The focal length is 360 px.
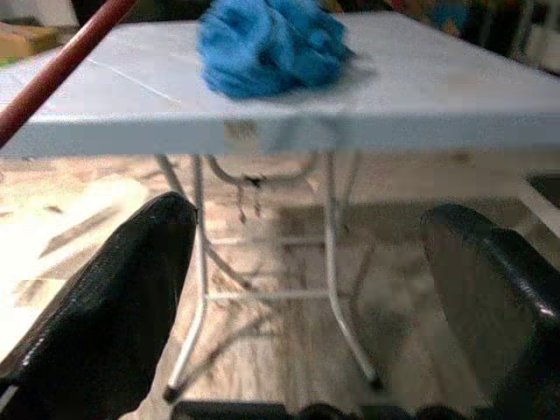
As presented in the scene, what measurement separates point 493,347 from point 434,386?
0.923 m

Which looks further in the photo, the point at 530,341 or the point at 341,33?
the point at 341,33

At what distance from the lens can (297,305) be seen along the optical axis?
1038 mm

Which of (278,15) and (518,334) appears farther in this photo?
(278,15)

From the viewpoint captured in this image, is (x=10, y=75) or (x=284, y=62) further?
(x=10, y=75)

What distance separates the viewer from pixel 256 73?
13.20 inches

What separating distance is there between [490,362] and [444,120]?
29.3 centimetres

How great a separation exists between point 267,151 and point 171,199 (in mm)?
249

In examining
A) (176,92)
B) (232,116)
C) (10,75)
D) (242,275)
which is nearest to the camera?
(232,116)

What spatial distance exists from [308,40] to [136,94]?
19.9cm

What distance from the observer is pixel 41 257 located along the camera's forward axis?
1.244 m

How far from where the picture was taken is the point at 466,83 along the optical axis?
388 millimetres

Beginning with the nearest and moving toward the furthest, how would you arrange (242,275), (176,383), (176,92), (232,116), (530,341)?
1. (530,341)
2. (232,116)
3. (176,92)
4. (176,383)
5. (242,275)

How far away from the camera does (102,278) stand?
6.2cm

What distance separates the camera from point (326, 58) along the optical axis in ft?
1.196

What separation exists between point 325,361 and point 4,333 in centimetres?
90.6

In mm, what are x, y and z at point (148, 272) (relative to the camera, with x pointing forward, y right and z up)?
(70, -26, -13)

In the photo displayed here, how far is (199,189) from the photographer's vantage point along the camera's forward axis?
89.8 centimetres

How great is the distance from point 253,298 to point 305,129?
31.93 inches

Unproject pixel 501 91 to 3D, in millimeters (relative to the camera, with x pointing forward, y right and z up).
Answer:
(363, 226, 117)

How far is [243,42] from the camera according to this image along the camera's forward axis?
14.28 inches

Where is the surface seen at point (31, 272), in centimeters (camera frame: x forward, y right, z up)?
(118.8, -83.9, -22.4)

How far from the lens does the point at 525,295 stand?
0.062m
